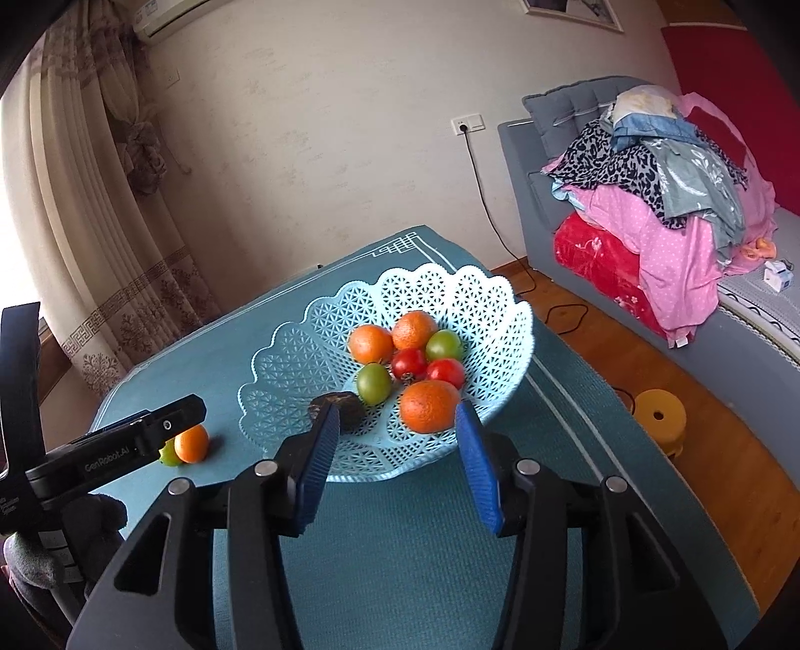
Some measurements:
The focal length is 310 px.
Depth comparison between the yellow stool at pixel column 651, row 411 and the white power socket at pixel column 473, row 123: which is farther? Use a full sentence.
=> For the yellow stool at pixel column 651, row 411 versus the white power socket at pixel column 473, row 123, the deeper object is the white power socket.
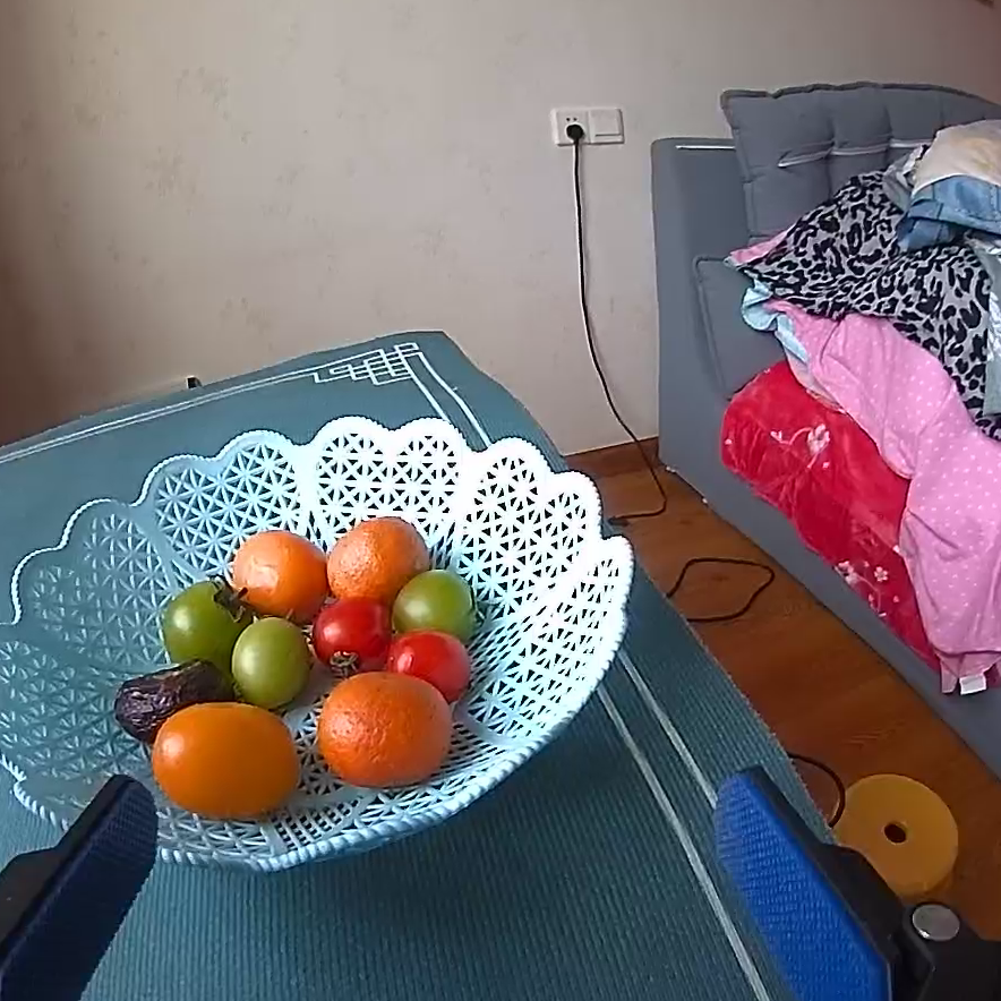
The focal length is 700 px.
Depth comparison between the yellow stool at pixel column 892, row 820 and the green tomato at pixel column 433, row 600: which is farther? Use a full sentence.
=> For the yellow stool at pixel column 892, row 820 versus the green tomato at pixel column 433, row 600, the deeper object is the yellow stool.
